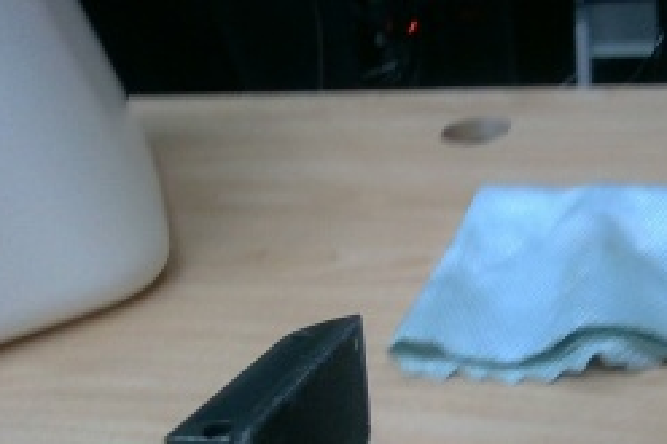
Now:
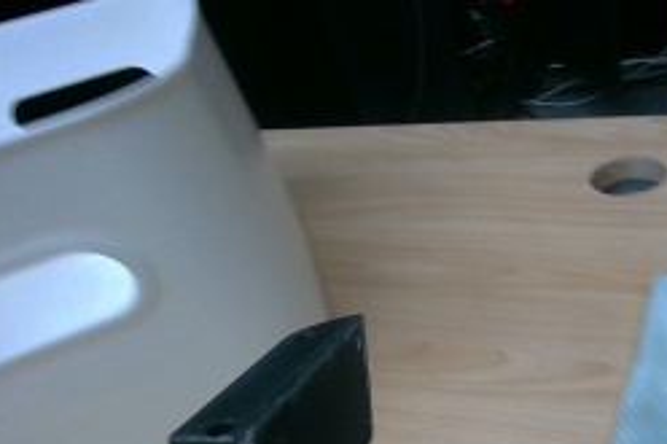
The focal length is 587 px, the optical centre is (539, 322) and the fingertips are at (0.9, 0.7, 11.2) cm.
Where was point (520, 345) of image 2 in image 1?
[351, 249]
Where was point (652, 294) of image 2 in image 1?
[473, 201]
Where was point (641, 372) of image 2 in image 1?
[451, 254]
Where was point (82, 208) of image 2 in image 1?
out of view
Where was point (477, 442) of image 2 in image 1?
[298, 317]
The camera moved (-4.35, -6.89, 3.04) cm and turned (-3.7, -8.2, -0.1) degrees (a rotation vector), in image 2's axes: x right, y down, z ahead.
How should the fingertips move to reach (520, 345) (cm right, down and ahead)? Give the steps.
Same point in image 1: (351, 249)
Lens distortion: small
Corrected for the turn = (351, 249) rotated by (3.7, 8.2, 0.1) degrees = (439, 213)
Parallax in y = 213 - 345 = -132 px
Pixels from centre = 213 - 322 = -109 px
Depth = (focal length × move down - pixels from centre × move ahead) / parallax = (587 × (-6.89) - (-109) × 3.04) / (-132) = (-4044.43 - (-331.36)) / (-132) = -3713.07 / (-132) = 28.1 cm
Right of the camera = (x - centre x) × depth / focal length = (520 - 539) × 28.1 / 587 = -0.9 cm
Down from the camera = (y - centre y) × depth / focal length = (345 - 322) × 28.1 / 587 = 1.1 cm
From the fingertips = (right, down, depth) - fingertips = (-0.9, 1.1, 28.1) - (0.9, 0.7, 11.2) = (-1.8, 0.4, 16.9) cm
Between the fingers? no
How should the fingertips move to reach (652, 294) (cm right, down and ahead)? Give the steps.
Same point in image 1: (473, 201)
Lens distortion: small
Corrected for the turn = (473, 201) rotated by (3.7, 8.2, 0.1) degrees = (557, 162)
Parallax in y = 162 - 294 = -132 px
Pixels from centre = 162 - 322 = -160 px
Depth = (focal length × move down - pixels from centre × move ahead) / parallax = (587 × (-6.89) - (-160) × 3.04) / (-132) = (-4044.43 - (-486.4)) / (-132) = -3558.03 / (-132) = 27.0 cm
Right of the camera = (x - centre x) × depth / focal length = (652 - 539) × 27.0 / 587 = 5.2 cm
Down from the camera = (y - centre y) × depth / focal length = (294 - 322) × 27.0 / 587 = -1.3 cm
From the fingertips = (right, down, depth) - fingertips = (5.2, -1.3, 27.0) - (0.9, 0.7, 11.2) = (4.3, -2.0, 15.8) cm
Between the fingers? no
